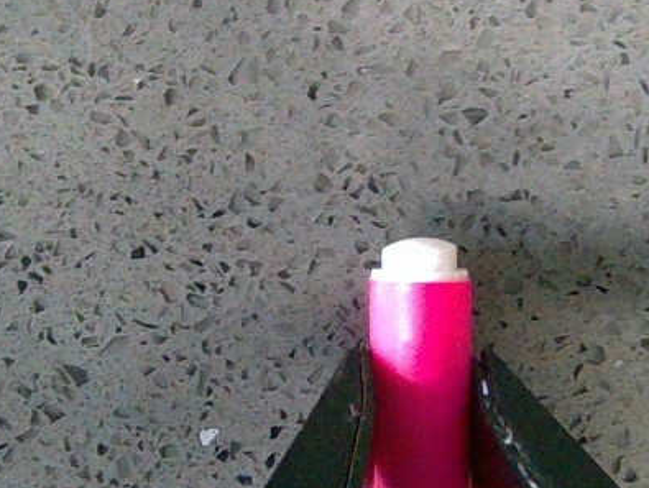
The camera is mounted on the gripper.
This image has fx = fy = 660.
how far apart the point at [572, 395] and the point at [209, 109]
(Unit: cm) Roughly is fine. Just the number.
7
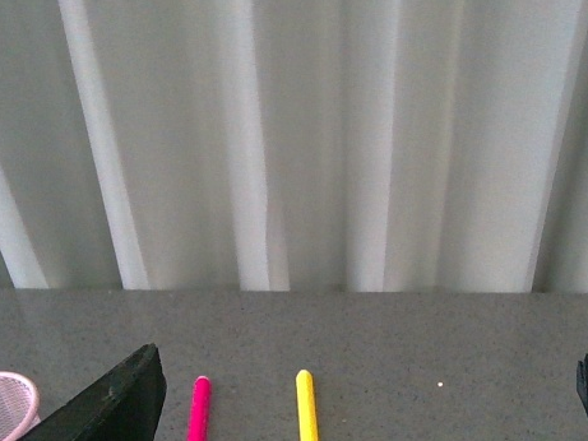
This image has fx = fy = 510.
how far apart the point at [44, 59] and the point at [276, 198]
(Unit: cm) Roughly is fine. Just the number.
30
